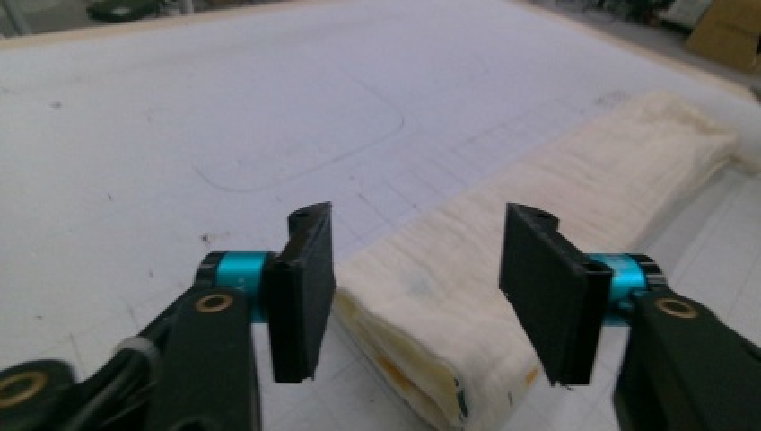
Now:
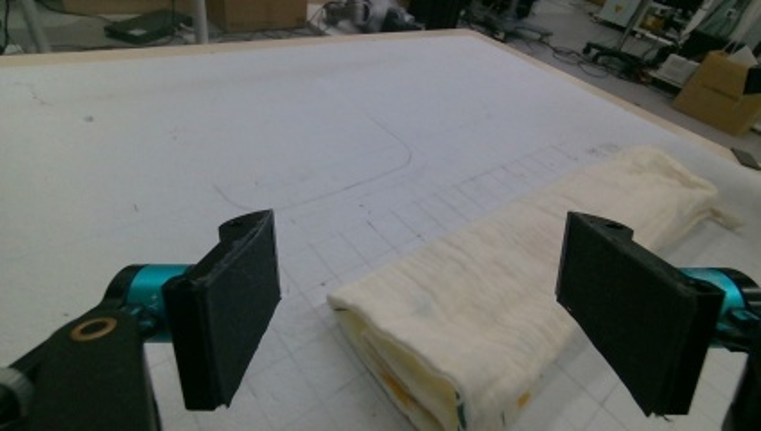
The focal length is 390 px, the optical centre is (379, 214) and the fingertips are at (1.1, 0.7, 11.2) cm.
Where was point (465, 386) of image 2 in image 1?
[465, 372]
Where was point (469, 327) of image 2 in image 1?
[469, 303]
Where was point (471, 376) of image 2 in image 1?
[470, 360]
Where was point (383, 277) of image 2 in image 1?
[375, 254]
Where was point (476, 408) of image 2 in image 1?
[478, 394]
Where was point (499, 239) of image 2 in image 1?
[500, 204]
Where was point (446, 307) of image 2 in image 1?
[443, 283]
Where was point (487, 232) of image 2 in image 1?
[486, 197]
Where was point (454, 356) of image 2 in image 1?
[453, 338]
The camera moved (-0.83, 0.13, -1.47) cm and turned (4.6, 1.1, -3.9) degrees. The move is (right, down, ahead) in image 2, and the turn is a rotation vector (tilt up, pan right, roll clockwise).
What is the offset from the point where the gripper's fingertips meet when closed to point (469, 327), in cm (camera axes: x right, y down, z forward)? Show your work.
Same point in image 1: (469, 303)
Lens distortion: small
With the camera's turn undone = (469, 303) rotated by (-4.6, -1.1, 3.9) degrees = (456, 342)
Shift in y = 342 - 327 = 15 px
Pixels from centre = 342 - 214 = 128 px
Depth = (focal length * move down - pixels from centre * move ahead) / shift = (390 * 0.13 - 128 * (-1.47)) / 15 = (50.7 - (-188.16)) / 15 = 238.86 / 15 = 15.9 cm
Right of the camera = (x - centre x) * depth / focal length = (469 - 379) * 15.9 / 390 = 3.7 cm
Down from the camera = (y - centre y) * depth / focal length = (327 - 214) * 15.9 / 390 = 4.6 cm
From the fingertips = (right, down, depth) - fingertips = (3.7, 4.6, 15.9) - (1.1, 0.7, 11.2) = (2.6, 3.9, 4.7) cm
Between the fingers? no
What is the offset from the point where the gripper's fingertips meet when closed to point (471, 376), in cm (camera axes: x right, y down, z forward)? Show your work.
Same point in image 1: (470, 360)
Lens distortion: small
With the camera's turn undone = (470, 360) rotated by (-4.6, -1.1, 3.9) degrees = (454, 402)
Shift in y = 402 - 376 = 26 px
Pixels from centre = 402 - 214 = 188 px
Depth = (focal length * move down - pixels from centre * move ahead) / shift = (390 * 0.13 - 188 * (-1.47)) / 26 = (50.7 - (-276.36)) / 26 = 327.06 / 26 = 12.6 cm
Right of the camera = (x - centre x) * depth / focal length = (471 - 379) * 12.6 / 390 = 3.0 cm
Down from the camera = (y - centre y) * depth / focal length = (376 - 214) * 12.6 / 390 = 5.2 cm
From the fingertips = (right, down, depth) - fingertips = (3.0, 5.2, 12.6) - (1.1, 0.7, 11.2) = (1.9, 4.5, 1.4) cm
Between the fingers? no
